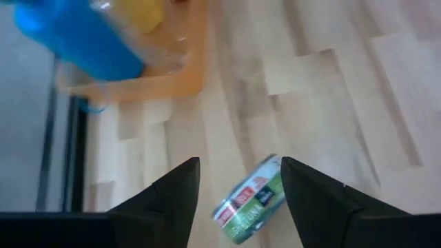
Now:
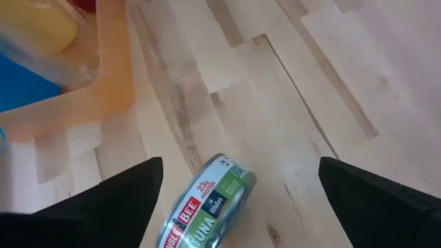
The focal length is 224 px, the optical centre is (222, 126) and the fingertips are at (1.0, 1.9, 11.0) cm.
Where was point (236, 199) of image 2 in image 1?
[282, 195]
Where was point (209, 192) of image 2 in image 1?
[262, 185]
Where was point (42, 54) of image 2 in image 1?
[134, 34]
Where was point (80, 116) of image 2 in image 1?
[157, 93]
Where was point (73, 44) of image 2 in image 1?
[158, 28]
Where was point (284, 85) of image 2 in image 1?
[341, 101]
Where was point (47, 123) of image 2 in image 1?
[132, 94]
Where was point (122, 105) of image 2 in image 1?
[192, 91]
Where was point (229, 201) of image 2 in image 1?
[275, 196]
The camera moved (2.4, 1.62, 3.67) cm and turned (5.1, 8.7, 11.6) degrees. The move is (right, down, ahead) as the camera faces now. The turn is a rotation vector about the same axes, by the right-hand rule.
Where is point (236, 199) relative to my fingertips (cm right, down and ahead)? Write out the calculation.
Match in image 1: (282, 195)
Lens distortion: small
With the camera's turn undone = (282, 195) rotated by (-5.1, -8.7, -11.6) degrees = (263, 204)
Shift in x = 263 - 236 = 27 px
Pixels from centre = 263 - 222 = 41 px
Depth = (focal length × move right - pixels from centre × move ahead) / shift = (224 × 2.4 - 41 × 3.67) / 27 = (537.6 - 150.47) / 27 = 387.13 / 27 = 14.3 cm
Right of the camera = (x - centre x) × depth / focal length = (236 - 222) × 14.3 / 224 = 0.9 cm
Down from the camera = (y - centre y) × depth / focal length = (199 - 126) × 14.3 / 224 = 4.7 cm
Offset = (right, down, depth) - fingertips = (0.9, 4.7, 14.3) - (1.0, 1.9, 11.0) = (-0.1, 2.8, 3.3) cm
Is that point where the fingertips would close? no
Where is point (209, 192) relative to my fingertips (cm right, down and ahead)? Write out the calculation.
Match in image 1: (262, 185)
Lens distortion: small
With the camera's turn undone = (262, 185) rotated by (-5.1, -8.7, -11.6) degrees = (241, 199)
Shift in x = 241 - 209 = 32 px
Pixels from centre = 241 - 222 = 19 px
Depth = (focal length × move right - pixels from centre × move ahead) / shift = (224 × 2.4 - 19 × 3.67) / 32 = (537.6 - 69.73) / 32 = 467.87 / 32 = 14.6 cm
Right of the camera = (x - centre x) × depth / focal length = (209 - 222) × 14.6 / 224 = -0.8 cm
Down from the camera = (y - centre y) × depth / focal length = (192 - 126) × 14.6 / 224 = 4.3 cm
Offset = (right, down, depth) - fingertips = (-0.8, 4.3, 14.6) - (1.0, 1.9, 11.0) = (-1.8, 2.4, 3.6) cm
Is that point where the fingertips would close? no
